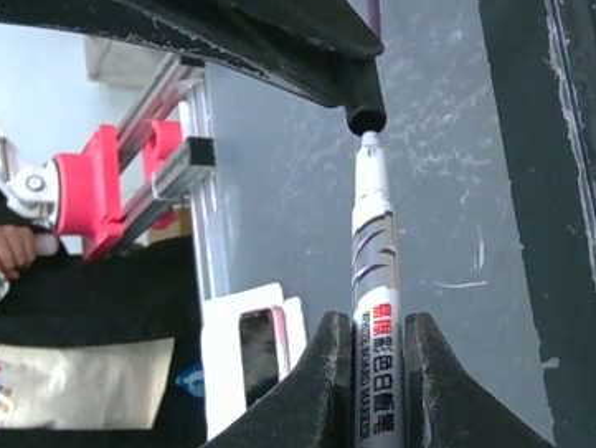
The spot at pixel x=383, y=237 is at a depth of sixteen centimetres.
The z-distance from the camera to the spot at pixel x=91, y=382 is ninety-eight centimetres.
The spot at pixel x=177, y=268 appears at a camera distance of one hundred six centimetres.
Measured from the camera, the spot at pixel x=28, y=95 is two hundred fifty-four centimetres away.
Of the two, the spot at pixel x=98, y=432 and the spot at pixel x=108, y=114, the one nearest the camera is the spot at pixel x=98, y=432.
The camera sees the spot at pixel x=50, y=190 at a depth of ninety-seven centimetres.
